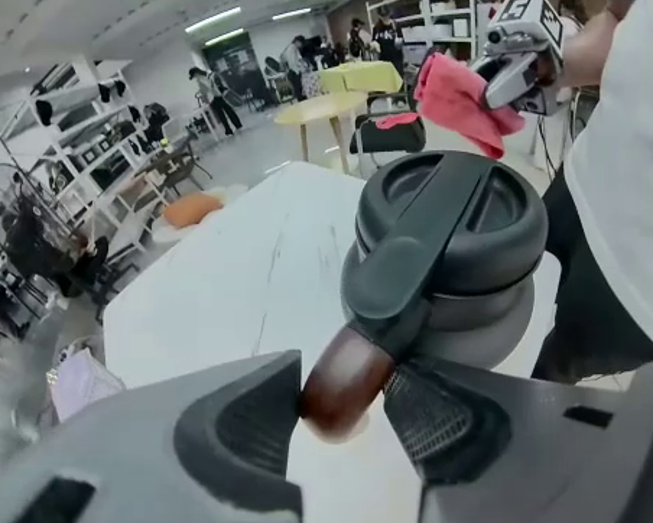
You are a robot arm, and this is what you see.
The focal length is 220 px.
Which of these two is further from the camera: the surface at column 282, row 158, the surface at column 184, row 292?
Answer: the surface at column 282, row 158
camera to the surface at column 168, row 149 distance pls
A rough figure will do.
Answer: 1.9 metres
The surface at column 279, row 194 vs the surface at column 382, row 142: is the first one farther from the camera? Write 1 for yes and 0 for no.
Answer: 0
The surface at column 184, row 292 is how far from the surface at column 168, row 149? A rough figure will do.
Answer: 2.4 metres
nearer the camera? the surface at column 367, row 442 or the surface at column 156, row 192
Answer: the surface at column 367, row 442
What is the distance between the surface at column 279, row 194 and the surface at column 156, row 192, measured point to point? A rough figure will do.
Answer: 2.0 metres
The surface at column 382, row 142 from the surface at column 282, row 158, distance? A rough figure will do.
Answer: 1.7 metres
